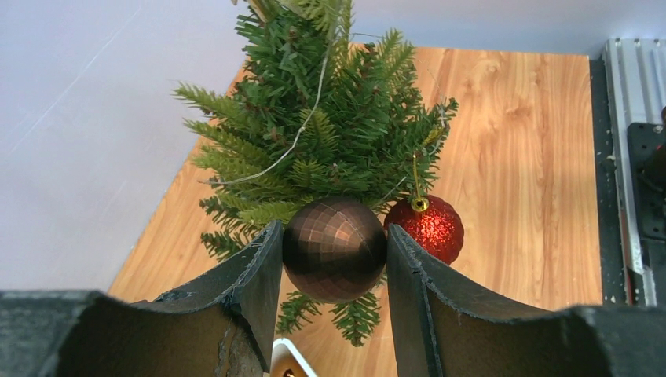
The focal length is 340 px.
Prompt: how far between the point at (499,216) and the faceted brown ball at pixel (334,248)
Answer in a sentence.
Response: Measured point to point, the point at (499,216) and the faceted brown ball at pixel (334,248) are 44.3 centimeters apart.

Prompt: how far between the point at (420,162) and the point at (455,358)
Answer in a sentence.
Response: Measured point to point, the point at (420,162) and the point at (455,358) are 16.8 centimeters apart.

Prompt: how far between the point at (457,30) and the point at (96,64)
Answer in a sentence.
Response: Measured point to point, the point at (457,30) and the point at (96,64) are 66.0 centimeters apart.

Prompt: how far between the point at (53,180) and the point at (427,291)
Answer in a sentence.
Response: Measured point to point, the point at (53,180) and the point at (427,291) are 54.5 centimeters apart.

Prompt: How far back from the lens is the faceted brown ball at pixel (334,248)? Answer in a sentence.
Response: Seen from the camera, the faceted brown ball at pixel (334,248) lies at a depth of 13.3 centimeters.

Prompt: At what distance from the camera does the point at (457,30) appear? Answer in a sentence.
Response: The distance from the camera to the point at (457,30) comes out to 71.2 centimeters.

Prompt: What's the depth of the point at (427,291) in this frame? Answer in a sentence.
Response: Along the camera's viewing axis, the point at (427,291) is 8.2 centimeters out.

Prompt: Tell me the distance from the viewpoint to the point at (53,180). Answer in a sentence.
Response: Seen from the camera, the point at (53,180) lies at a depth of 44.8 centimeters.

